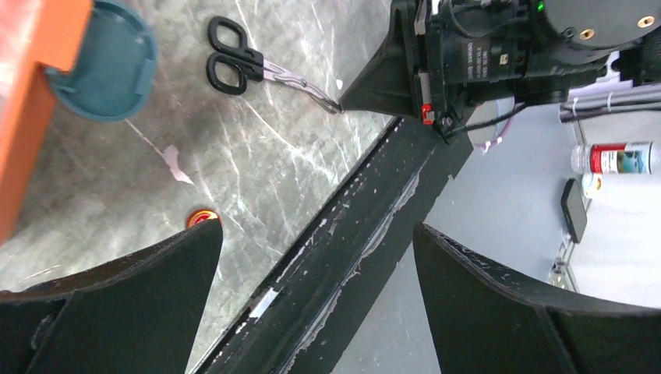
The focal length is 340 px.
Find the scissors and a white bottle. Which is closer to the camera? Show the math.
Scissors: pixel (256, 69), depth ≈ 28.3 cm
White bottle: pixel (632, 157), depth ≈ 63.3 cm
Compare the depths: 28.3 < 63.3
Closer to the camera: scissors
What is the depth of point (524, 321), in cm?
6.4
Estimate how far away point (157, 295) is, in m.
0.095
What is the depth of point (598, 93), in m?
0.621
